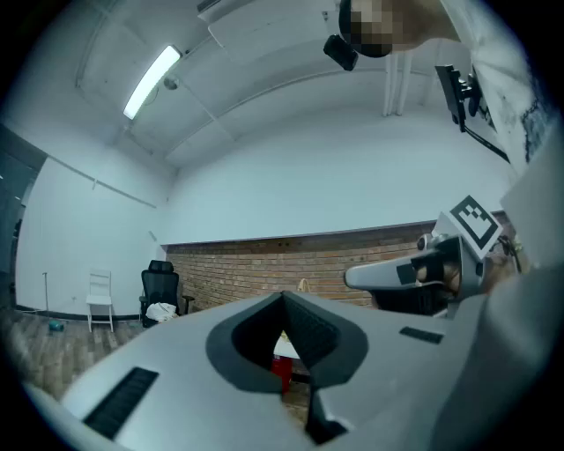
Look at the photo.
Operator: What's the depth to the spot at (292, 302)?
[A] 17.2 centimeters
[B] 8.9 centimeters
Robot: [B] 8.9 centimeters
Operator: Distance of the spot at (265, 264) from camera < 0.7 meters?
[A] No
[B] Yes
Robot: [A] No
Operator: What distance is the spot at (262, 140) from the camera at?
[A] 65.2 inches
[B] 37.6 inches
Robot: [A] 65.2 inches
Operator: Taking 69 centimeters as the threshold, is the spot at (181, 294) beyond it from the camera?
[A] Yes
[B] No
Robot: [A] Yes
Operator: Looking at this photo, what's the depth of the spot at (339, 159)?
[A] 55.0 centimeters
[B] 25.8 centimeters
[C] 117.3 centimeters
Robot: [C] 117.3 centimeters
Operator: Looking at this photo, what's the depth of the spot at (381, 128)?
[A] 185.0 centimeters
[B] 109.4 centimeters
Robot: [B] 109.4 centimeters
